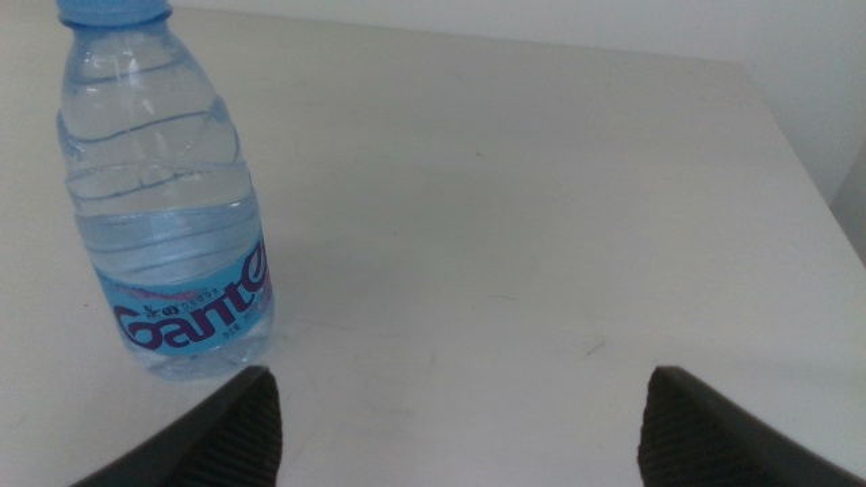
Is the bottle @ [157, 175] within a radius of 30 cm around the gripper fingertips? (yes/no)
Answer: yes
